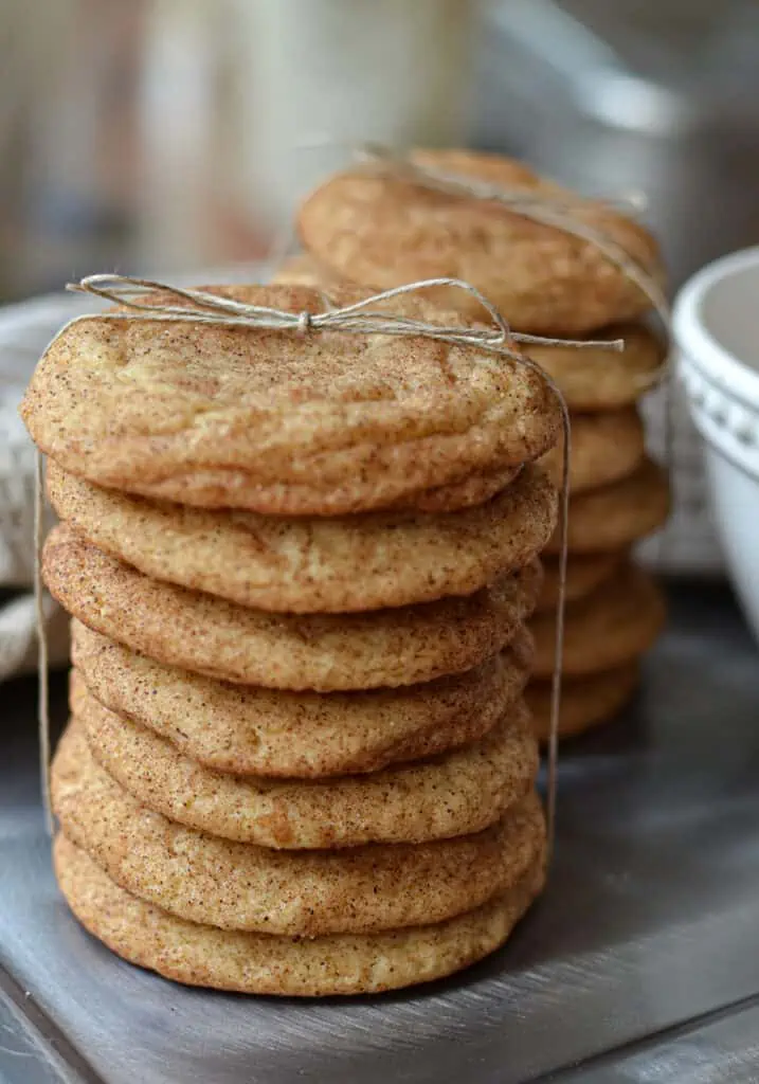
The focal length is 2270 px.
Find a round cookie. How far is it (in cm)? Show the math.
Location: (281, 408)
Endpoints: (25, 403), (559, 416)
Apparent span = sqrt((559 - 25)^2 + (416 - 403)^2) = 534 px
Actual span: about 8.3 cm
Depth = focal length * actual span / apparent span = 2270 * 8.3 / 534 = 35.3 cm
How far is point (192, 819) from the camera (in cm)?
36.8
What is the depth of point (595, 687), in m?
0.480
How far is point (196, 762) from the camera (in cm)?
37.1
